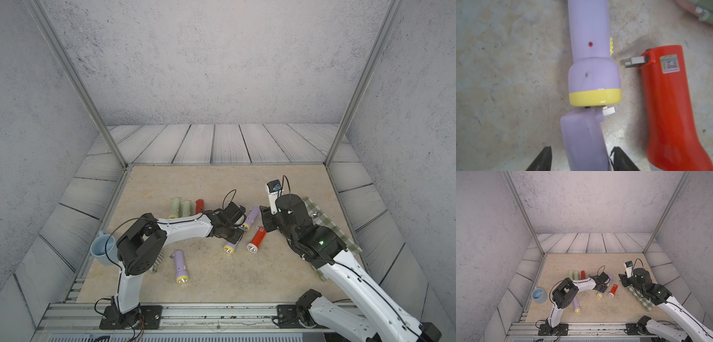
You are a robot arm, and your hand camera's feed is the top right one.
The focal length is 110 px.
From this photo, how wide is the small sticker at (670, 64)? About 15 millimeters
